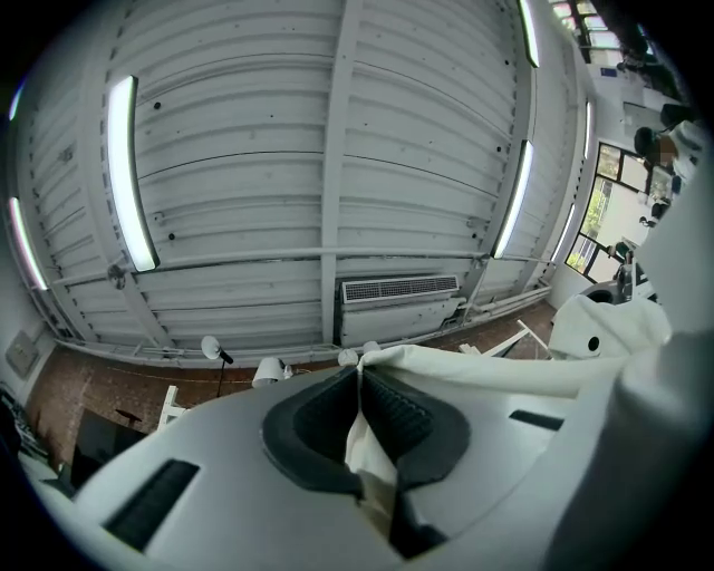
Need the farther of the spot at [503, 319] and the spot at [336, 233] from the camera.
spot at [503, 319]

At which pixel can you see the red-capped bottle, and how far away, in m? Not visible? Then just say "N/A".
N/A

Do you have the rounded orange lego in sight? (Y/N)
N

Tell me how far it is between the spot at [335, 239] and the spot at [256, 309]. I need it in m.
1.044

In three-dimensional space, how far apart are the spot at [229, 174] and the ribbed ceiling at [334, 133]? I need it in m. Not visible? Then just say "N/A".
0.726

